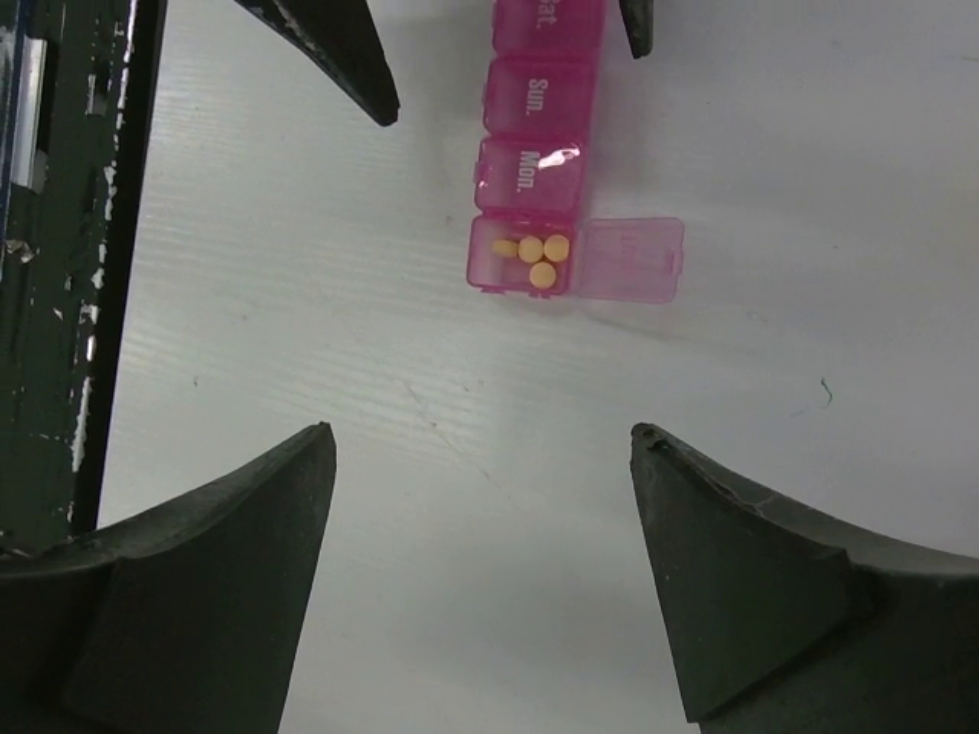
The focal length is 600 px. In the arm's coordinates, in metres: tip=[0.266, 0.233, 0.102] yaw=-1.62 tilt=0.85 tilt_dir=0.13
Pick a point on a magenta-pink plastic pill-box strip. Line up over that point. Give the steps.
Magenta-pink plastic pill-box strip: at (542, 84)
Going straight down, the gripper lands at: (528, 398)
Error right in the picture ≈ 0.007 m
Error up in the picture ≈ 0.115 m
Picture right, in the arm's axes = (cos(yaw), sin(yaw)) = (cos(-1.62), sin(-1.62)) = (-0.049, -0.999)
Picture up, in the arm's axes = (-sin(yaw), cos(yaw)) = (0.999, -0.049)
Move = error right * picture right + error up * picture up = 0.007 * (-0.049, -0.999) + 0.115 * (0.999, -0.049) = (0.115, -0.013) m
New position = tip + move = (0.266, 0.233) + (0.115, -0.013) = (0.381, 0.220) m
Length of the move = sqrt(0.115^2 + (-0.013)^2) = 0.116 m
Lined up already (within 0.02 m)? 0.116 >= 0.02, so no
